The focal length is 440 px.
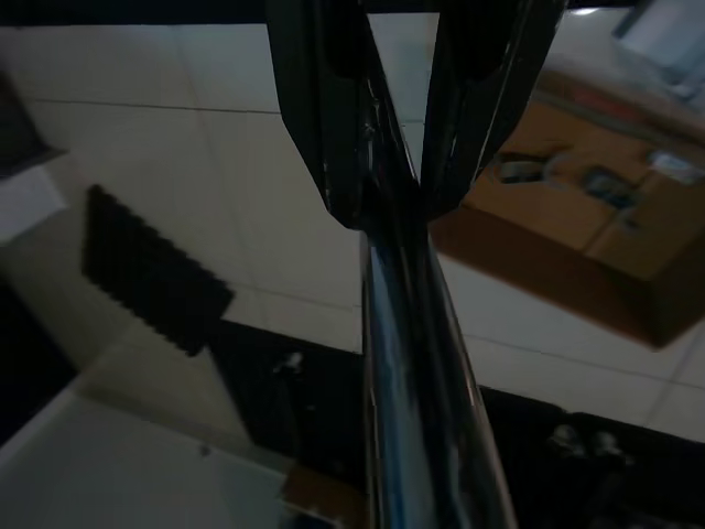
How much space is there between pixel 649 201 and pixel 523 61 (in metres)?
0.734

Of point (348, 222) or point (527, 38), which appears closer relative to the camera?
point (527, 38)

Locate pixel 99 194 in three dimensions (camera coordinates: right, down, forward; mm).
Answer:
(-693, -208, 1180)

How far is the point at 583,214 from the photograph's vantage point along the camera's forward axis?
2.321 feet

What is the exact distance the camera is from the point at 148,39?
0.834 metres

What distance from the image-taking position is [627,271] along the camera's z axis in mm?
744

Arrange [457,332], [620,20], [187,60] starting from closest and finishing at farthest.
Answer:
[457,332] → [620,20] → [187,60]

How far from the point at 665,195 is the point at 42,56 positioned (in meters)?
1.237

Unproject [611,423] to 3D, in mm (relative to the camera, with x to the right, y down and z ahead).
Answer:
(606, 359, 1011)

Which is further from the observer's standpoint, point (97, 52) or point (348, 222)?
point (97, 52)

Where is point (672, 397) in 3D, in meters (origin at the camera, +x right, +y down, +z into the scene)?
(0.666, 0.265, 0.901)

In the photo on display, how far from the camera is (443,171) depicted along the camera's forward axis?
0.084 metres

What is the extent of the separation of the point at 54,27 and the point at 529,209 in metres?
1.004

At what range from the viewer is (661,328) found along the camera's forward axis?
663 millimetres

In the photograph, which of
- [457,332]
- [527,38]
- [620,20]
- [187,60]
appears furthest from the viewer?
[187,60]

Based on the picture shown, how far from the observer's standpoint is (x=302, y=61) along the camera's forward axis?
0.064 meters

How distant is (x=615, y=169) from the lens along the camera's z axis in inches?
25.44

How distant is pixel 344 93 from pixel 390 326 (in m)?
0.040

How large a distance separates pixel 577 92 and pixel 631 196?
0.198 meters

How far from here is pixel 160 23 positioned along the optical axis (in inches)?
31.83

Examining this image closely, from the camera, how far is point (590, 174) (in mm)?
658

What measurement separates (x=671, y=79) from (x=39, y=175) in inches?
51.43
